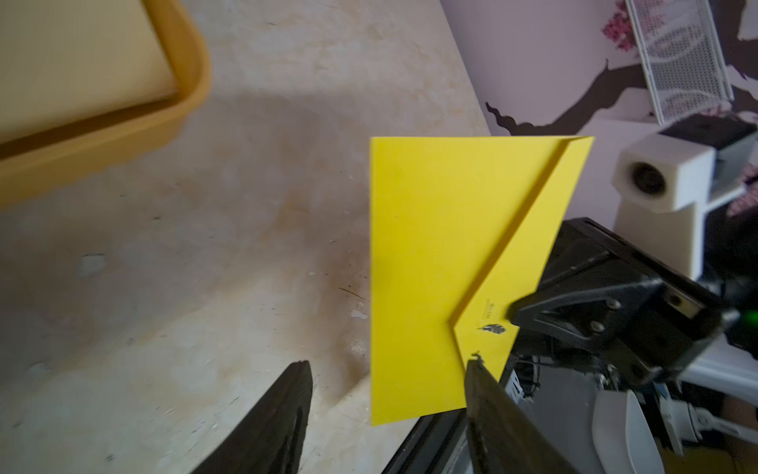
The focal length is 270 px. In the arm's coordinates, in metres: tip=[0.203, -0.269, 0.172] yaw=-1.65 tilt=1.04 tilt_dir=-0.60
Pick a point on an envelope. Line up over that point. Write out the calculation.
Envelope: pixel (430, 266)
Going straight down, the gripper lands at: (250, 356)
Error right in the image ~ 0.042 m
Error up in the image ~ 0.047 m
Image right, in the arm's axes = (cos(yaw), sin(yaw)) = (cos(-1.65), sin(-1.65)) = (-0.079, -0.997)
Image up, in the arm's axes = (-sin(yaw), cos(yaw)) = (0.997, -0.079)
Move = error right * image right + error up * image up = 0.042 * (-0.079, -0.997) + 0.047 * (0.997, -0.079) = (0.044, -0.046) m
Target = tip + move = (0.203, -0.269) + (0.044, -0.046) = (0.247, -0.315) m
Distance to move = sqrt(0.044**2 + (-0.046)**2) = 0.064 m
Lined up before moving (within 0.02 m)? 0.064 >= 0.02, so no
